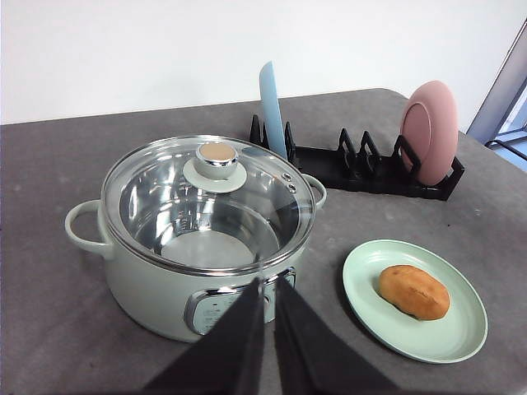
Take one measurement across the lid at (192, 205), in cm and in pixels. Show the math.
Real span: about 23.7 cm
Edges: (101, 205), (314, 205)
Apparent span = 314 - 101 = 213 px
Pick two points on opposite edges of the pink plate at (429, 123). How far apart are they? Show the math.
Real span: about 19.1 cm
Edges: (425, 83), (433, 184)
Apparent span = sqrt((433 - 425)^2 + (184 - 83)^2) = 101 px
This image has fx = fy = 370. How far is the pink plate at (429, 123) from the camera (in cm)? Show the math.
Distance = focal length * real span / apparent span = 370 * 19.1 / 101 = 70.0 cm
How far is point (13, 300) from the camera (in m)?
0.44
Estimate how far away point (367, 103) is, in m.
1.11
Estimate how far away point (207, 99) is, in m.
0.91
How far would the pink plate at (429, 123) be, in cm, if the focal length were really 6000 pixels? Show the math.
Distance = focal length * real span / apparent span = 6000 * 19.1 / 101 = 1134.7 cm
